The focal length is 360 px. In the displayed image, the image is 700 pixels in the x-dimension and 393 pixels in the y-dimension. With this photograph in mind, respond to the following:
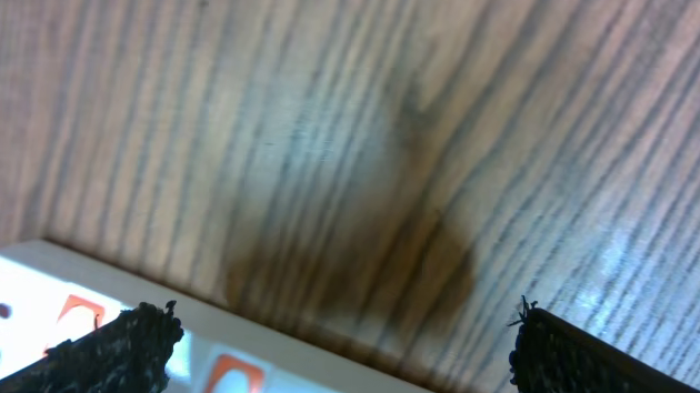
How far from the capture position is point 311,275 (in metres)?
0.125

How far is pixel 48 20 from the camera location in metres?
0.123

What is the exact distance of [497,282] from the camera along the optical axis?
4.64 inches

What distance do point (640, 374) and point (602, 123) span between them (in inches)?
2.89

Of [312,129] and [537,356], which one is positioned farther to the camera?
[312,129]

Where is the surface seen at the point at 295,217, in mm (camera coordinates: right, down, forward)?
(-19, 7, 123)

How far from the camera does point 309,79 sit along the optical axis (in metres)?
0.115

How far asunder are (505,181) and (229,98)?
93mm

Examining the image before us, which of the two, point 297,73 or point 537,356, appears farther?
point 297,73

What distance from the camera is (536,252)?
11.5cm

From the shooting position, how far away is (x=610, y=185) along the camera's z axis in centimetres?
10.9

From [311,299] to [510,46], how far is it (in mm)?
103

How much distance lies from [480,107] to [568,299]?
0.068m

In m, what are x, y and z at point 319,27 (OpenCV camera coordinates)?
(-0.010, -0.053, 0.112)

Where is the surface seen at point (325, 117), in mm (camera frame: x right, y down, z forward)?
(-8, -26, 116)

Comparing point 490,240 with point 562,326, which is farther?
point 490,240

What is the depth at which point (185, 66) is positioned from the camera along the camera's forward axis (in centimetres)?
11.9

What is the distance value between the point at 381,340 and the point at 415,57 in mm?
95

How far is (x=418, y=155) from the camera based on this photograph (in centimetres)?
11.4

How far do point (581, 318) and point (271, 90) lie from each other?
125 millimetres

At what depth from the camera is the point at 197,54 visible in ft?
0.388
